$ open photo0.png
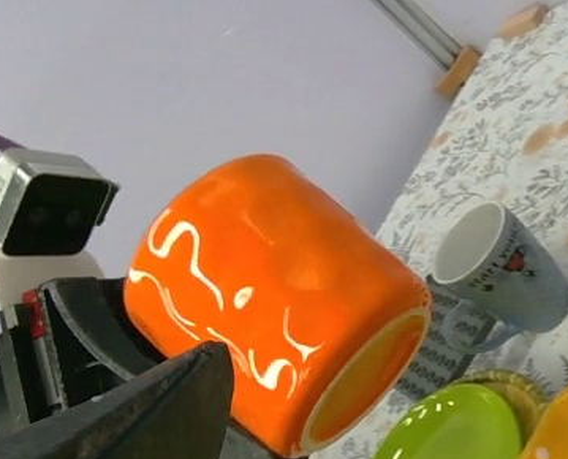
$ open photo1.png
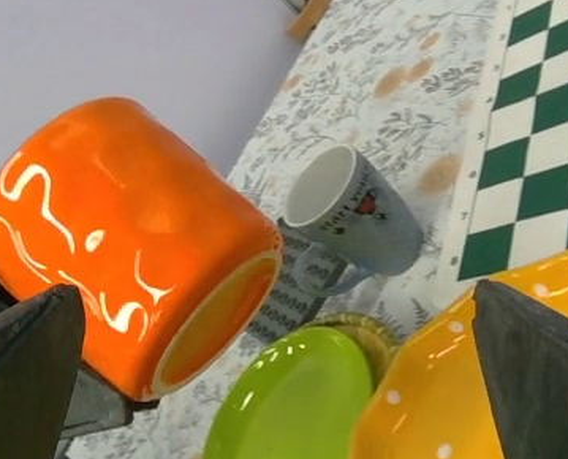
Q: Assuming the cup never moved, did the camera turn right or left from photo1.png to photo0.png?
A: left
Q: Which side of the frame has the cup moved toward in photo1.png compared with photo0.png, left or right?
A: left
